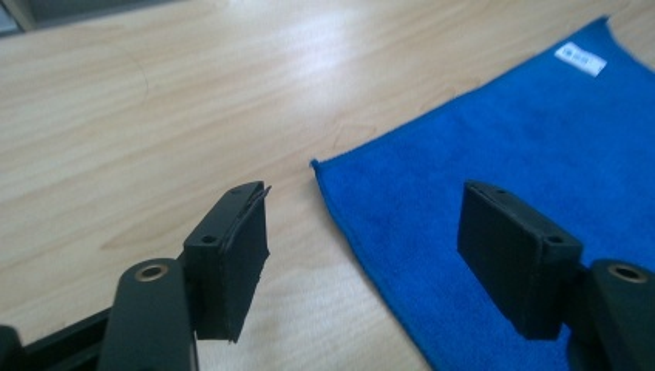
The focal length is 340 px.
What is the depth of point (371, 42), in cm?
25.9
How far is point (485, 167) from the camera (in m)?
0.198
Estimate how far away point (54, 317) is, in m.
0.133
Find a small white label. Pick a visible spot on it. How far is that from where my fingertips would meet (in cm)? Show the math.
Where the fingertips would meet: pixel (356, 207), depth ~ 11.4 cm
Small white label: pixel (580, 59), depth ~ 27.2 cm
Forward = object depth - fingertip depth = 27.2 - 11.4 = 15.8 cm
Right of the fingertips ~ 19.6 cm
Down from the fingertips ~ -11.0 cm
Straight-line distance = sqrt(forward**2 + right**2 + down**2) = sqrt(15.8**2 + 19.6**2 + (-11.0)**2) = 27.5 cm
